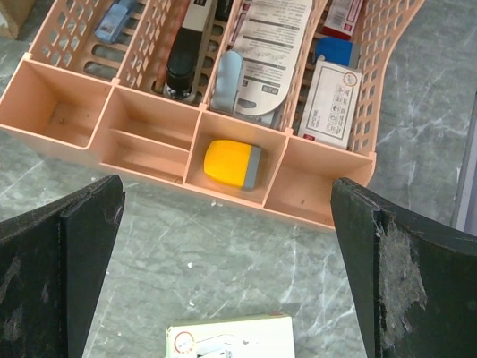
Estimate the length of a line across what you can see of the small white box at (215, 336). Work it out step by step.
Physical span ≈ 11.3 cm
Endpoints: (166, 336), (293, 336)
Apparent span = 293 − 166 = 127 px
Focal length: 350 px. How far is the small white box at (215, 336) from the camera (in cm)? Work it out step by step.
Distance from the camera = focal length × physical span ÷ apparent span = 350 × 11.3 ÷ 127 = 31.1 cm
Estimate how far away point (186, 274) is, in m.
0.35
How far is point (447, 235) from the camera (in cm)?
8.3
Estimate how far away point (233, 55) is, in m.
0.35
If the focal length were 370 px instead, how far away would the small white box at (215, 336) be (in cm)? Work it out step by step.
Distance from the camera = focal length × physical span ÷ apparent span = 370 × 11.3 ÷ 127 = 32.9 cm
